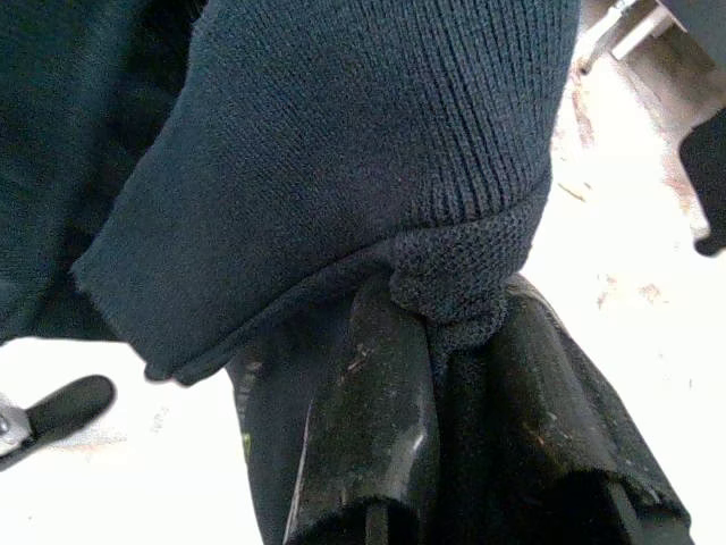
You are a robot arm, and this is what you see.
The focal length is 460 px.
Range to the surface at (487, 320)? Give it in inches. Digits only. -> 2.6
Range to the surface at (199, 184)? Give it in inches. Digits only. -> 4.2
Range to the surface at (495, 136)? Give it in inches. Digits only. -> 2.5
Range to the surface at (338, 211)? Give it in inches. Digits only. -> 3.4
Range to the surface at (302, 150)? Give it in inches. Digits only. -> 3.3
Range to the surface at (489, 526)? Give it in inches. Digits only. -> 2.4
